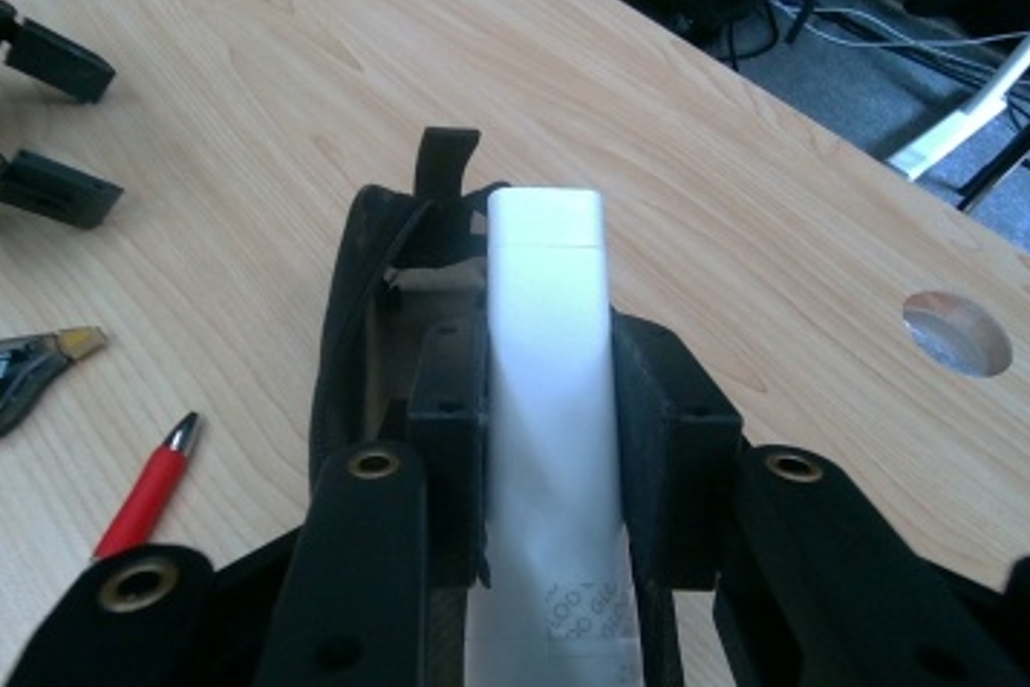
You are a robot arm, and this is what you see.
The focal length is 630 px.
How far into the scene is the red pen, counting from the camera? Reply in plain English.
The depth is 19.8cm.

